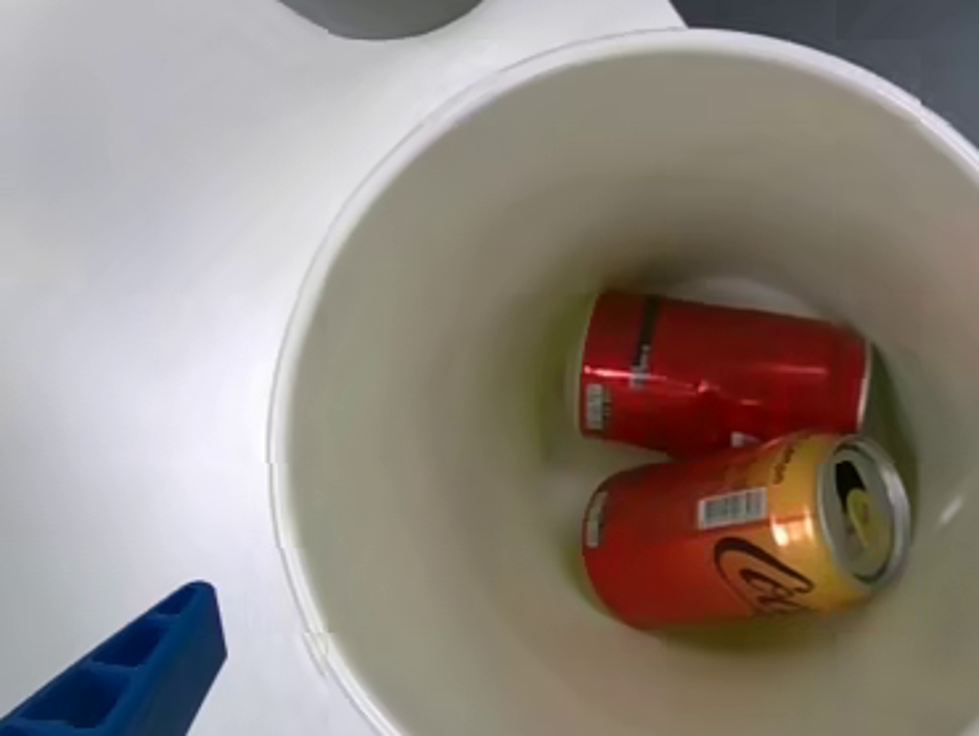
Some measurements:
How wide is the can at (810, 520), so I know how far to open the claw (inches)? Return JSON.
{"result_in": 2.3}

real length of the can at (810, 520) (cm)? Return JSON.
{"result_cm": 13.2}

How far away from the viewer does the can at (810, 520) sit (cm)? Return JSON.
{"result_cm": 35.1}

